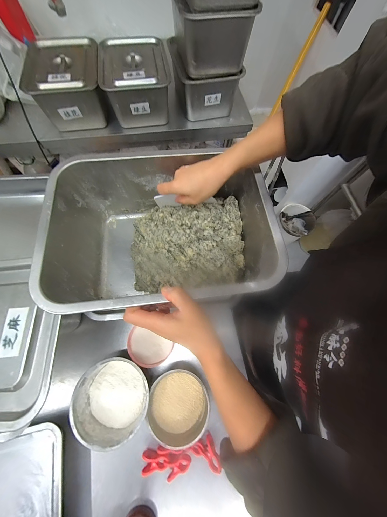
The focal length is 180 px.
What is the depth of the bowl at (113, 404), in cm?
41.0
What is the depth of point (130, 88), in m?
0.692
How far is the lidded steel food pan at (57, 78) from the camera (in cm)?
74.2
